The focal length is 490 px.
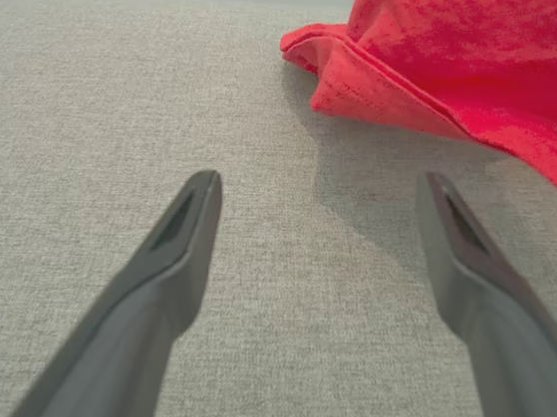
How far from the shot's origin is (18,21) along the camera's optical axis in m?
0.363

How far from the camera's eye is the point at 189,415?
0.167 meters

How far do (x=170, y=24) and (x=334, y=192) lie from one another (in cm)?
21.2

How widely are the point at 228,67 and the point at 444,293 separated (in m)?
0.252

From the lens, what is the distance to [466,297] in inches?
3.21

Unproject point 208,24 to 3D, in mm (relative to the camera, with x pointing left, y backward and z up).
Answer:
(52, -360, 140)

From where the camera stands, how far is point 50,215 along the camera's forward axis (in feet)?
0.717

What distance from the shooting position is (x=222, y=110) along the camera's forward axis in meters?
0.273

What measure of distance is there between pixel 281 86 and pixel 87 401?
0.252m

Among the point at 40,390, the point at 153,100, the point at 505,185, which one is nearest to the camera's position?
the point at 40,390

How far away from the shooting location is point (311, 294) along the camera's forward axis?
0.195 m

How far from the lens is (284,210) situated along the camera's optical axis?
0.732ft

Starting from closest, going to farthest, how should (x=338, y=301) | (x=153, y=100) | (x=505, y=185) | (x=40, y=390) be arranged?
(x=40, y=390)
(x=338, y=301)
(x=505, y=185)
(x=153, y=100)

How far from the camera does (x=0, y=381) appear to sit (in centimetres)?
17.2

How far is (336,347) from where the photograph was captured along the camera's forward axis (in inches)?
7.15

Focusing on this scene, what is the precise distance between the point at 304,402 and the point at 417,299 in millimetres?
61

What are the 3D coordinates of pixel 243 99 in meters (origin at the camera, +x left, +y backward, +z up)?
(0.020, -0.283, 0.065)

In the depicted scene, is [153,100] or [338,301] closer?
[338,301]

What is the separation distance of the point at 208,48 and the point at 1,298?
208 millimetres

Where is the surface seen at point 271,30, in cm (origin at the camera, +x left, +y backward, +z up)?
(0.5, -35.3, 13.3)

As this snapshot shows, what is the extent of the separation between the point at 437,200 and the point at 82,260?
0.512 feet

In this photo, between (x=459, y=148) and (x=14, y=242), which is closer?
(x=14, y=242)

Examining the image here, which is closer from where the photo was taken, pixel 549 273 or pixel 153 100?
pixel 549 273
